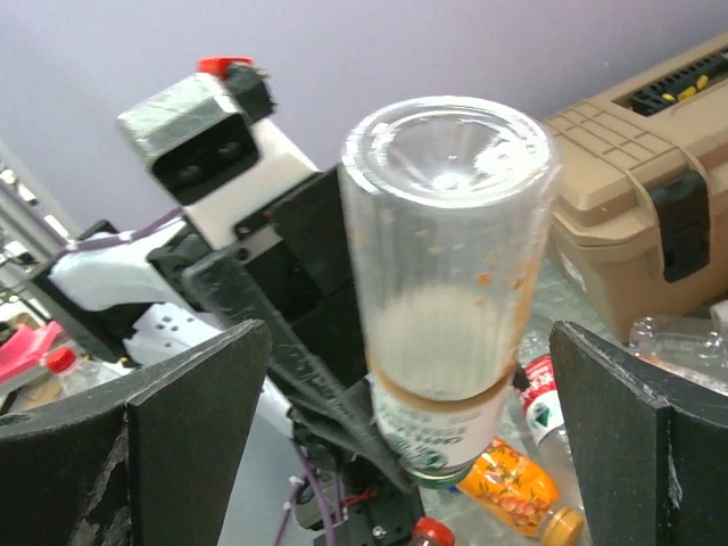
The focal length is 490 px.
Operator: Relative to my gripper, is the orange bottle near column 509, row 484 on the left or the right?
Robot: right
Operator: What's the camera depth reading for the orange bottle near column 509, row 484, in cm? Number only.
Robot: 44.1
Operator: how much further forward from the fingertips to the tan toolbox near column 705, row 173
Measure in cm. Number only.
Robot: 27.0
Operator: Is the tan toolbox located on the left relative to the gripper in this image?
Robot: no
